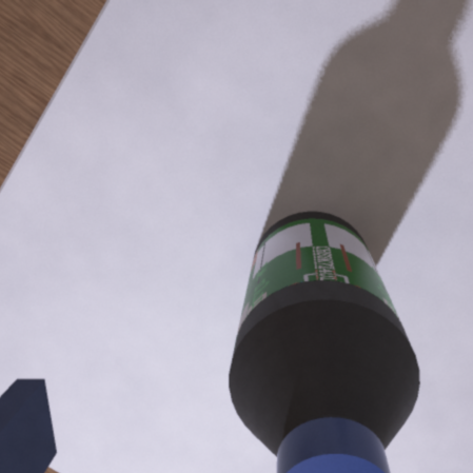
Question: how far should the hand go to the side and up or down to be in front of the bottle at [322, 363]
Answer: Right by 14 millimeters; up by 0 millimeters.

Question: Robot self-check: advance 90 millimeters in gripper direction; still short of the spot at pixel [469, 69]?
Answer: Yep.

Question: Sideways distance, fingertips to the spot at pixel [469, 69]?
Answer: Right by 93 millimeters.

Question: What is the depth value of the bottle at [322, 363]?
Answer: About 138 millimeters.

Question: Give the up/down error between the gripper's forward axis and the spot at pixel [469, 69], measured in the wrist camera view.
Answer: Up by 89 millimeters.

